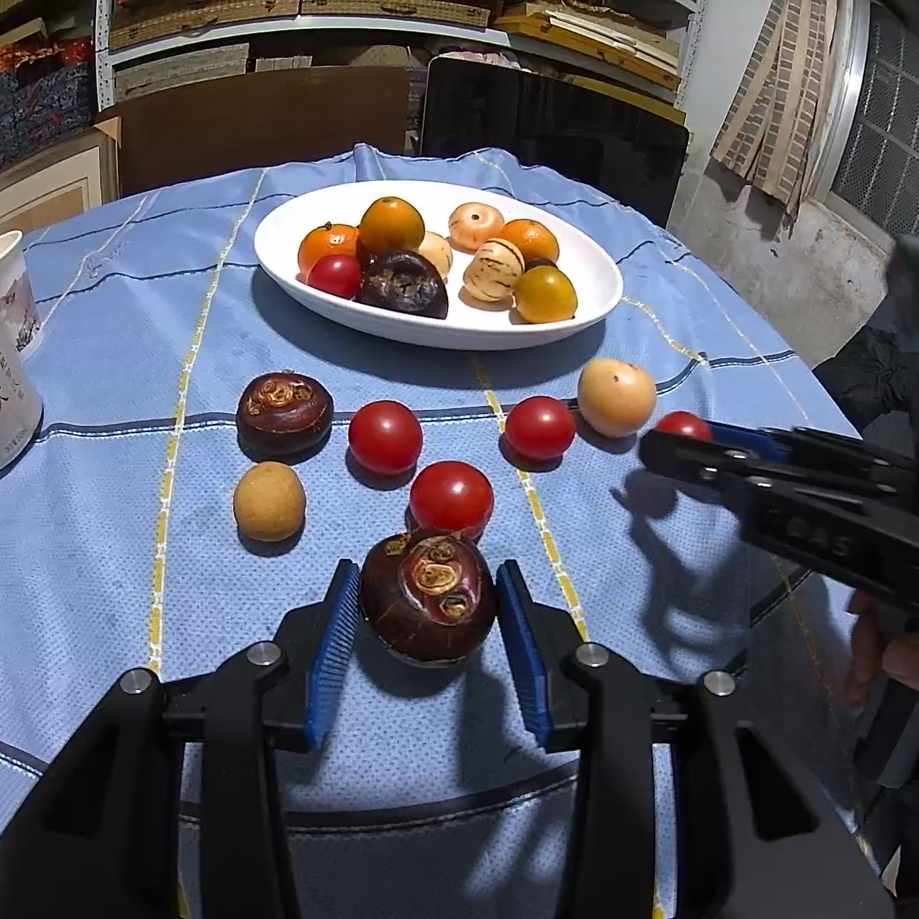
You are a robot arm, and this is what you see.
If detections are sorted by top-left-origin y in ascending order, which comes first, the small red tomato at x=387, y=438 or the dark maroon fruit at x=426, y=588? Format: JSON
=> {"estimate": "the small red tomato"}
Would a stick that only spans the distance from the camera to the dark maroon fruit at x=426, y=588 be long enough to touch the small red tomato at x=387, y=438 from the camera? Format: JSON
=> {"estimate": "no"}
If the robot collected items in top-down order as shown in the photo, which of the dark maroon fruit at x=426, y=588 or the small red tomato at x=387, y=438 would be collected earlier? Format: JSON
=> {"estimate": "the small red tomato"}
